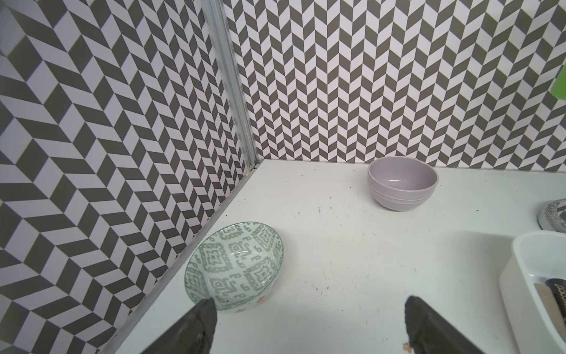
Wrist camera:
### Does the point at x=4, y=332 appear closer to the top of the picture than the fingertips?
no

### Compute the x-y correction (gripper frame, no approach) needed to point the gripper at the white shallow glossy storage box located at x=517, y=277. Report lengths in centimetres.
23.1 to the right and 8.3 down

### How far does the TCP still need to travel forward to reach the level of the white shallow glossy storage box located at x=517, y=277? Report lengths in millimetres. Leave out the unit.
86

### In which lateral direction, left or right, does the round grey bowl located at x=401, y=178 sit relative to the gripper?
right

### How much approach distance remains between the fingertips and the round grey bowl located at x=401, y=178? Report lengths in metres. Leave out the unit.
0.322

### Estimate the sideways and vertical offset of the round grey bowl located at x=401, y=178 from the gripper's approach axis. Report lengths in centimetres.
21.4 to the right and 8.1 down

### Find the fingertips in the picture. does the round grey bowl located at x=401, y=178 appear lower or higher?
higher

